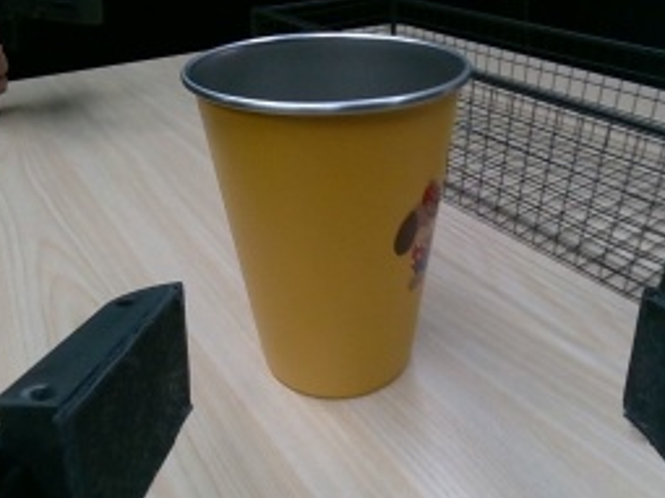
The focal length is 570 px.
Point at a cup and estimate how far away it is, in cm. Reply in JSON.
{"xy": [327, 105], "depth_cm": 13.5}
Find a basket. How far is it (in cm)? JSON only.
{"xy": [653, 173], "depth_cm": 36.7}
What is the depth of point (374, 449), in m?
0.19
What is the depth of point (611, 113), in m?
0.23
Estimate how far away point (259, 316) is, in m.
0.20
